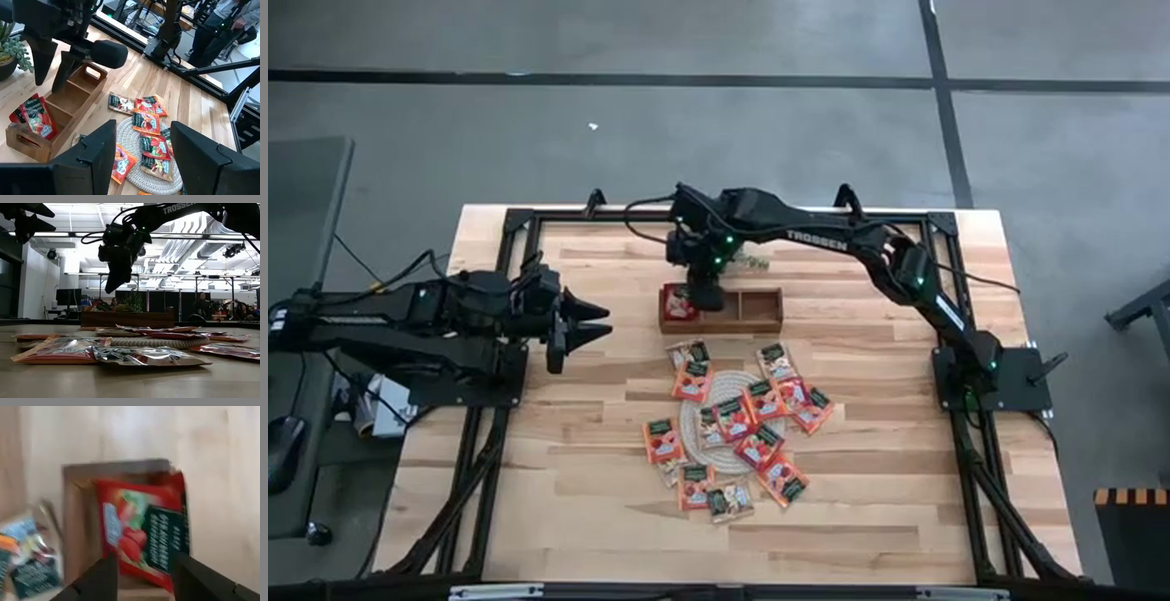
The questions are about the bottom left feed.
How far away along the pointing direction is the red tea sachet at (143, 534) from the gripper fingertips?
Close to 0.044 metres.
